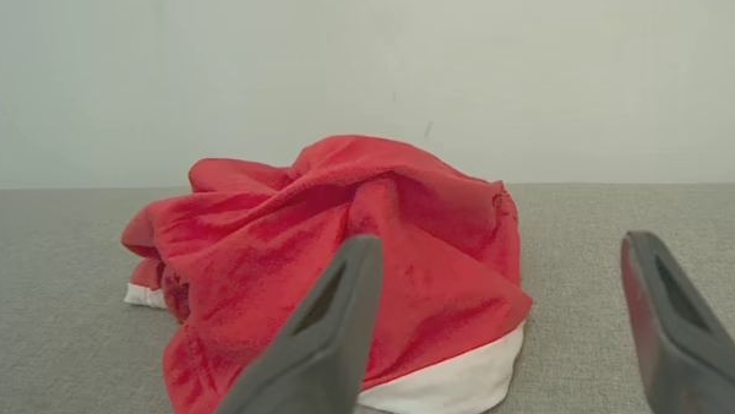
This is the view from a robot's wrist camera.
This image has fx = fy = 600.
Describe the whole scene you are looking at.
A crumpled red fabric item with white edging lies in a heap on a grey, textured surface. Behind it is a plain pale wall, and your two gripper fingers reach in from the bottom of the view, out of focus.
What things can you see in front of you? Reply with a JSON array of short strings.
["crumpled cloth item", "grey surface", "pale wall", "two gripper fingers"]
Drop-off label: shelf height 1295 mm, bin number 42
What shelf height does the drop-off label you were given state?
1295 mm
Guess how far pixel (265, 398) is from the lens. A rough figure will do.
8 cm or so.
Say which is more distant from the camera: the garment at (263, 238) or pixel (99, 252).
Looks like pixel (99, 252).
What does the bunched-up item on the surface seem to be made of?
It seems to be made of a soft, plush fabric.
